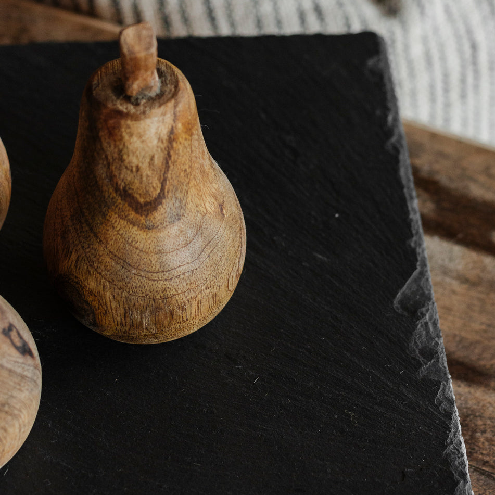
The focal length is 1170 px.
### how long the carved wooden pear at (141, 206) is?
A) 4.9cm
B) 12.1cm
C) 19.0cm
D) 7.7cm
B)

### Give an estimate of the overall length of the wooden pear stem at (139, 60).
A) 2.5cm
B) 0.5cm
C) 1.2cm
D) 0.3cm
A)

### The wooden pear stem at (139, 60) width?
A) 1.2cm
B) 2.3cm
A)

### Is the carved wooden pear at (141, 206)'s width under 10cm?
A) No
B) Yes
B)

